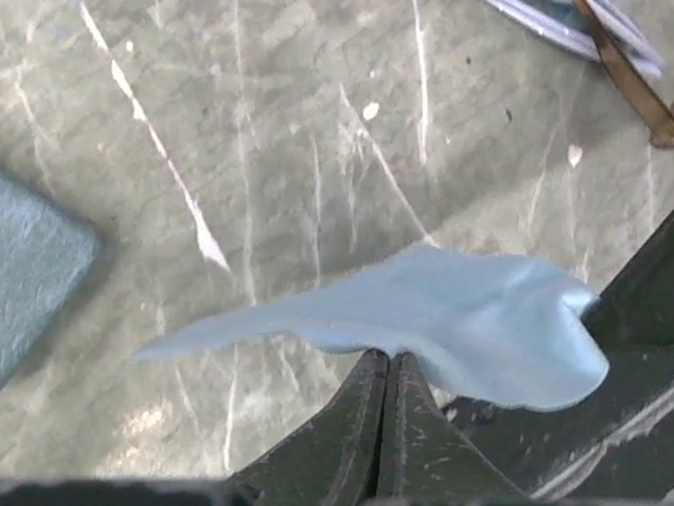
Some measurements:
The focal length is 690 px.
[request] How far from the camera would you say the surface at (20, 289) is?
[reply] About 0.231 meters from the camera.
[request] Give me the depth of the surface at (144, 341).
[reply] About 0.277 meters from the camera.
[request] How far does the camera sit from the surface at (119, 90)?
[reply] That's 0.270 meters.
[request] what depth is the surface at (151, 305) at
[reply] The surface at (151, 305) sits about 0.276 meters away.
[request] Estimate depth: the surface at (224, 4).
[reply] 0.279 meters.
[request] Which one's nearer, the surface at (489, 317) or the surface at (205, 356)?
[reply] The surface at (489, 317) is closest.
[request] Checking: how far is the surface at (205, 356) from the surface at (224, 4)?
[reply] Somewhere around 0.138 meters.
